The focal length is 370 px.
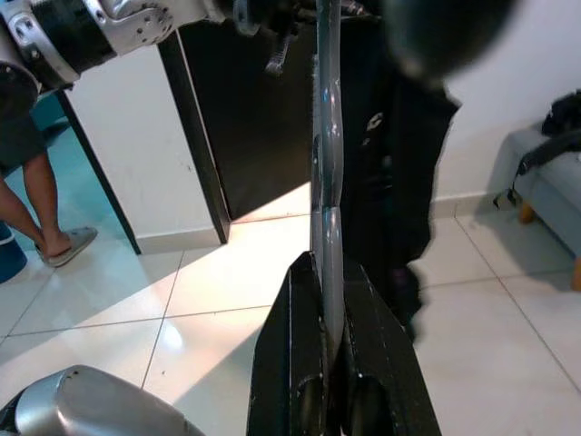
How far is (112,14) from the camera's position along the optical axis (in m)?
0.26

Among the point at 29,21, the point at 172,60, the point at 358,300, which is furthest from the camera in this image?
the point at 172,60

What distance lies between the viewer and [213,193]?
48.04 inches

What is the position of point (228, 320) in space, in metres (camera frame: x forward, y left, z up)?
(1.043, 0.175, -0.315)

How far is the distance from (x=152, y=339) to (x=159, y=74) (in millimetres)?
727

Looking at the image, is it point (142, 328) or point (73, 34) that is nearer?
point (73, 34)

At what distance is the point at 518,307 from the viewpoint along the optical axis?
39.61 inches

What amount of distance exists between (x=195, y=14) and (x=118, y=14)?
0.05 m

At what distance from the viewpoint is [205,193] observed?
1192 mm

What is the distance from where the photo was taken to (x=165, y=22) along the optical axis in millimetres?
275

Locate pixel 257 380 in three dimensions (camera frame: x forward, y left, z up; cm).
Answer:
(7.0, 0.6, -3.3)

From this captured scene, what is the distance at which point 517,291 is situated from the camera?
1.05m

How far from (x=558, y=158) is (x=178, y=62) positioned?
41.25 inches

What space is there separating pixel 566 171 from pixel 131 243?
4.432ft

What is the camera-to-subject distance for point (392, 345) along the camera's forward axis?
0.07 meters

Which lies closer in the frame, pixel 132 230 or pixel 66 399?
pixel 66 399

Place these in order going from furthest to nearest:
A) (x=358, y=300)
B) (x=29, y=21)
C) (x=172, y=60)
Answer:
(x=172, y=60) → (x=29, y=21) → (x=358, y=300)

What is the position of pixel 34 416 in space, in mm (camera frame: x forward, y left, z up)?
(296, 207, -168)

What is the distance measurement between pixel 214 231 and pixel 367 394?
4.001 feet

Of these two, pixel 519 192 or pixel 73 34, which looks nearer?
pixel 73 34

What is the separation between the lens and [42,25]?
9.83 inches

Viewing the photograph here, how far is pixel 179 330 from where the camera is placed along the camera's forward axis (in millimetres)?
1039

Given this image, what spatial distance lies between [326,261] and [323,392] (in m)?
0.03
